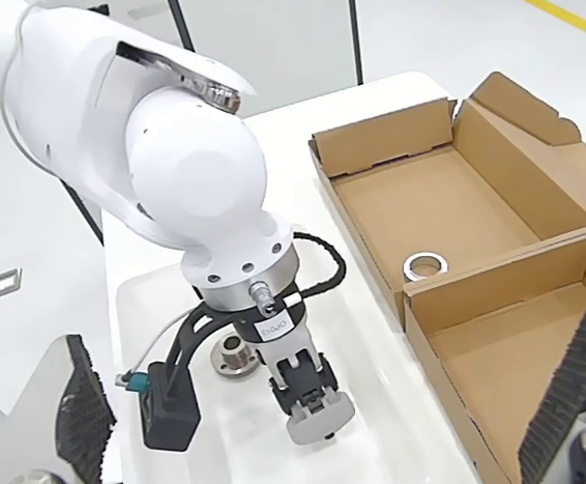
What's the distance from my viewpoint to pixel x=346, y=459?
(A) 0.804 meters
(B) 0.420 meters
(C) 0.219 meters

B

What's the as-the-crow-flies distance from pixel x=534, y=238 to pixel x=177, y=145?
(A) 0.283 meters
(B) 0.175 meters
(C) 0.108 meters
(D) 0.457 meters

D

Find the depth of pixel x=236, y=20.
(A) 1.098 meters
(B) 0.712 meters

A

What's the z-distance of pixel x=10, y=37 from the camera?
(A) 0.217 meters
(B) 0.903 meters
(C) 0.561 meters
(D) 0.349 meters

D

Relative to the camera, is pixel x=116, y=162 nearer than pixel x=177, y=145?
(A) Yes
(B) No

B

Between pixel x=346, y=459 and pixel x=10, y=37, how far is it?
(A) 0.227 meters
(B) 0.394 meters

B

What is the direct line distance between pixel x=116, y=162 and pixel x=236, y=20?
(A) 0.400 meters
(B) 0.874 meters

B

Camera-to-pixel x=440, y=470 range?
(A) 0.146 meters
(B) 0.394 meters
(C) 0.239 meters
(D) 0.088 meters

B

